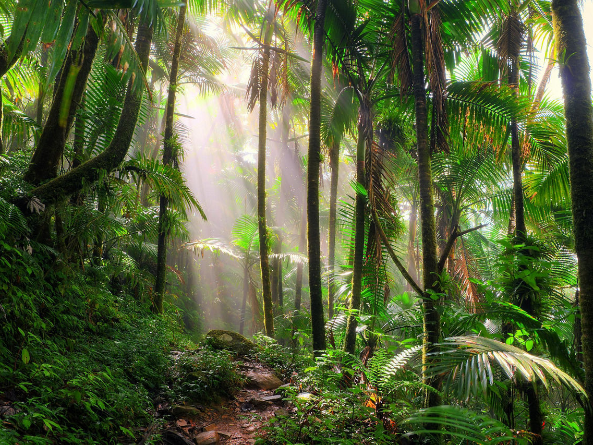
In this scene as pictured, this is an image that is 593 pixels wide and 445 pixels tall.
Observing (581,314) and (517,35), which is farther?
(517,35)

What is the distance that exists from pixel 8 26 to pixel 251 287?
11087 millimetres

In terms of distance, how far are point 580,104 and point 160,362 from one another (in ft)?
17.9

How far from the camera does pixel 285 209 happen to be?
19.9m

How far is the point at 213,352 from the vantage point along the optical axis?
579 cm

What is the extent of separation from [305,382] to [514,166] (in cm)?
464

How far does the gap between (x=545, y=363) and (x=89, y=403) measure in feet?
10.7

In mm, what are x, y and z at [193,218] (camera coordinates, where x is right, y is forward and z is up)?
(-7182, 25334, 291)

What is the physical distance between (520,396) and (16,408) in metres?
6.25

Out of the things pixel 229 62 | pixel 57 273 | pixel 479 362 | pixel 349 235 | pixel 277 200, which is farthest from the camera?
pixel 277 200

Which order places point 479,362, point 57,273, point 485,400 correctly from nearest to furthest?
1. point 479,362
2. point 485,400
3. point 57,273

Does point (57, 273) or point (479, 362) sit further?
point (57, 273)

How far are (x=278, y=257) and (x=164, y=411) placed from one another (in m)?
8.56

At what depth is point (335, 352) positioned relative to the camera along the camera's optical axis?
13.4 ft

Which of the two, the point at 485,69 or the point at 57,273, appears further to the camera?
the point at 485,69

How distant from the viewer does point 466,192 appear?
6.88 meters

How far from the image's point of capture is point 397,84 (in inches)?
212

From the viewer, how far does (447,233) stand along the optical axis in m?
10.3

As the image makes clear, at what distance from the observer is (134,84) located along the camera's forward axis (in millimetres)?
3757

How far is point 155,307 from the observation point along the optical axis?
8112mm

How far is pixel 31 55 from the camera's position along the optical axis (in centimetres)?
648

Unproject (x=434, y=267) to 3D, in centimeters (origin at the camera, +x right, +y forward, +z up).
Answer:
(142, 366, -46)

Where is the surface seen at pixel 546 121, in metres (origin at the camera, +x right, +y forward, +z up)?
(3.69, 5.24, 1.49)
